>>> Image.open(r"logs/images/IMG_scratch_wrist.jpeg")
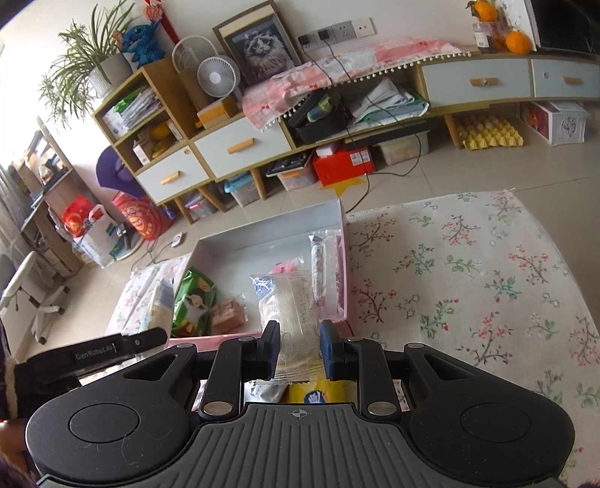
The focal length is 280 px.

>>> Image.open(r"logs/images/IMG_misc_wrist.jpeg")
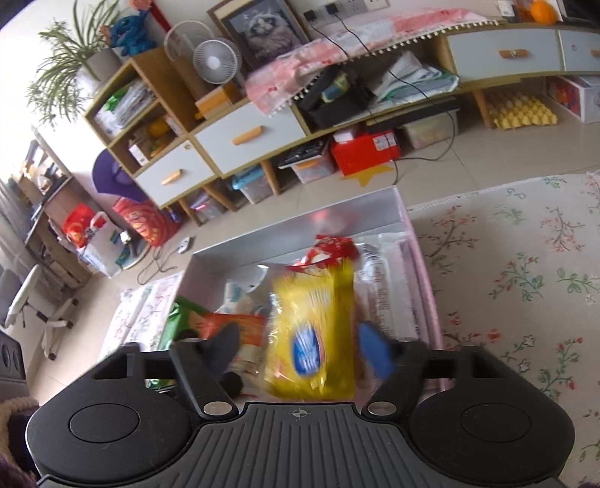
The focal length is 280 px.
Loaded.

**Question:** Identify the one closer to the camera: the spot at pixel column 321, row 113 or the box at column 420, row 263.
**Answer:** The box at column 420, row 263.

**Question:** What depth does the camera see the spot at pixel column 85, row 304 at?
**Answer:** 62.1 in.

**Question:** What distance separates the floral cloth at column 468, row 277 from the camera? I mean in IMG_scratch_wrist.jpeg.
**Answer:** 10.7 in.

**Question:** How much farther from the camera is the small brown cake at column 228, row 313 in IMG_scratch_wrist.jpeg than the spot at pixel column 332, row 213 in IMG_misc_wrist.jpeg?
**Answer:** 2.8 in.

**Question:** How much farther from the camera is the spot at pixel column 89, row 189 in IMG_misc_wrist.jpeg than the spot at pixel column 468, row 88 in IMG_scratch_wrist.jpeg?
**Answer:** 28.8 in.

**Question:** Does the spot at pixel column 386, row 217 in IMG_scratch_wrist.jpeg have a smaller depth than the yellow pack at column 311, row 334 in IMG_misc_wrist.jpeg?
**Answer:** No.

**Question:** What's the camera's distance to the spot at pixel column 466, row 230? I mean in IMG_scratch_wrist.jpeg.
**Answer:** 12.3 in.

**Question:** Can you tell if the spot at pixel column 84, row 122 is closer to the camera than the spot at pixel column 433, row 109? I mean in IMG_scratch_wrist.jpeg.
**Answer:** No.

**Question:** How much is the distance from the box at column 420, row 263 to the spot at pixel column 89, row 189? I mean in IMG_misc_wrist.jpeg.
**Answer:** 79.4 in.

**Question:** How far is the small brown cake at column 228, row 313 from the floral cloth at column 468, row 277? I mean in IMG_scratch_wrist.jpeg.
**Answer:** 11.4 in.

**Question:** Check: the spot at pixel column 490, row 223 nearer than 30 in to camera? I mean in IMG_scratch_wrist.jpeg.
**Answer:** Yes.

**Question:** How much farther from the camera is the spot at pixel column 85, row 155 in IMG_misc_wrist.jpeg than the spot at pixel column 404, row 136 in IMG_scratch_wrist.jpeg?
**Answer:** 12.5 in.

